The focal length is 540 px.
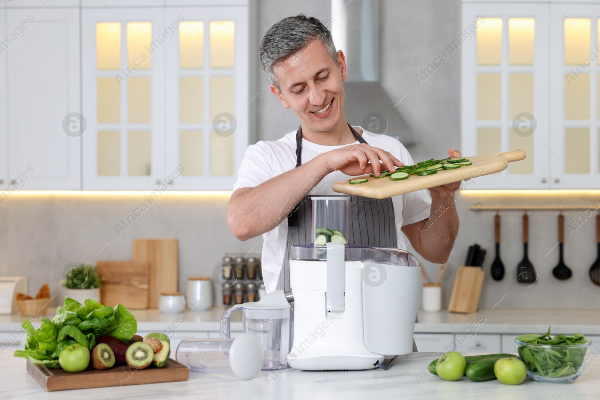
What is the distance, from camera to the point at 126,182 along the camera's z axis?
8.80ft

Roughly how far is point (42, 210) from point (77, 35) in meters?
1.01

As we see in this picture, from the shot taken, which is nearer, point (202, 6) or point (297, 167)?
point (297, 167)

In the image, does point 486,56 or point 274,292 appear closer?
point 274,292

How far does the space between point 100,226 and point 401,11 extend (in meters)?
2.07

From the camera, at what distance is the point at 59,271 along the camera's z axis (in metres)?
3.04

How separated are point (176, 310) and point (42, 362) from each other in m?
1.71

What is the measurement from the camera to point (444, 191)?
124 centimetres

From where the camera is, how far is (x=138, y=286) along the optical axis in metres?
2.91

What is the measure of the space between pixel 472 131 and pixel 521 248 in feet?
2.49

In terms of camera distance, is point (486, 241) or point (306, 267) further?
point (486, 241)

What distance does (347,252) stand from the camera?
43.4 inches

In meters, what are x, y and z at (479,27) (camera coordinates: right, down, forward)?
(0.88, -0.84, 2.64)

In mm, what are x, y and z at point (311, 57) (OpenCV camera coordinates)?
(29, -359, 1362)

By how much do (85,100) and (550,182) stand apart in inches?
91.8

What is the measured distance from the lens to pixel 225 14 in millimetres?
2668

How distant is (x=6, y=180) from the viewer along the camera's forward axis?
271 cm

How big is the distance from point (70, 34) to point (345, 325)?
2311 mm

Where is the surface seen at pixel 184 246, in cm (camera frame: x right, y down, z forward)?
(-65, 26, 302)

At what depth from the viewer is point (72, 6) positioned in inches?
106

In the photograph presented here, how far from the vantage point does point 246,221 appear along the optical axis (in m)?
1.30
